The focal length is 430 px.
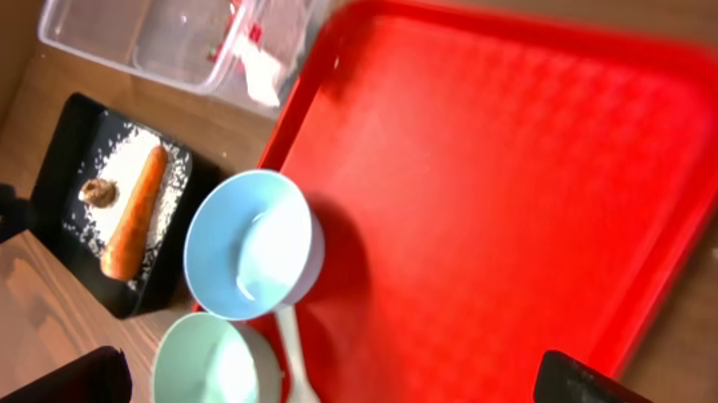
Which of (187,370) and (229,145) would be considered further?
(229,145)

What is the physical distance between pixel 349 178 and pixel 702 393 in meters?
0.25

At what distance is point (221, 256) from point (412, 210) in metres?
0.17

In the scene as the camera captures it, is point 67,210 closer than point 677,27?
No

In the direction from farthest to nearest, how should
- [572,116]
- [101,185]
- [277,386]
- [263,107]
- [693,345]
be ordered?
1. [101,185]
2. [263,107]
3. [277,386]
4. [572,116]
5. [693,345]

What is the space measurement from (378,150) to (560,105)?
0.428 feet

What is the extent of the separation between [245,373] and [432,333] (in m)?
0.17

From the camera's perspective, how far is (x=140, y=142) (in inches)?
19.34

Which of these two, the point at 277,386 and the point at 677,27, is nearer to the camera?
the point at 677,27

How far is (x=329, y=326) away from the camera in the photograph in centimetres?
34.2

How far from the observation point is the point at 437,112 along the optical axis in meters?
0.33

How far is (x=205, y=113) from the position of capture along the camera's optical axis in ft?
1.49

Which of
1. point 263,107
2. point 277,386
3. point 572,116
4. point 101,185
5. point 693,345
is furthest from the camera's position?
point 101,185

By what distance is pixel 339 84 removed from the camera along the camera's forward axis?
37.8 centimetres

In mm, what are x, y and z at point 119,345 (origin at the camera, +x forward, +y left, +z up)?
(454, 265, -159)

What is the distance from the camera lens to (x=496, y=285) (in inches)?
11.48

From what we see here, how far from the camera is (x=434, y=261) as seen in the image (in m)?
0.31

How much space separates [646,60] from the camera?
27.2cm

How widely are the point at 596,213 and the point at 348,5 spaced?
25.2 cm

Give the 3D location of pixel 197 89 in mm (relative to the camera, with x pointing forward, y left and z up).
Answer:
(317, 121, 84)

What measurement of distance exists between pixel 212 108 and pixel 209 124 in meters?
0.02

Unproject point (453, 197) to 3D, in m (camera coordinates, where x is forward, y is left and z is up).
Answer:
(0.315, -0.067, 0.003)

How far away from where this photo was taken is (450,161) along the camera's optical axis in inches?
12.61
